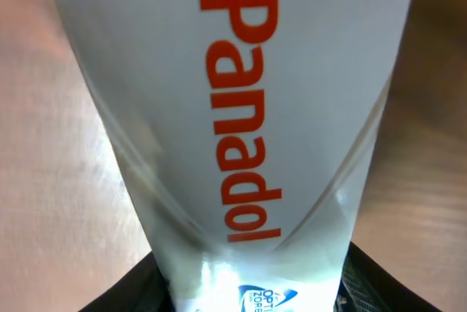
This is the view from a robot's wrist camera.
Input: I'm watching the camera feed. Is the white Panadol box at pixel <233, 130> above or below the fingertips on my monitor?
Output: Above.
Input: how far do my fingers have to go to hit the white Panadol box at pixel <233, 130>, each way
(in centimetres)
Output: Left: 0.3 centimeters, up: 5.2 centimeters, back: 2.0 centimeters.
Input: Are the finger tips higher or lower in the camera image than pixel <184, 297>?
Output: Higher.
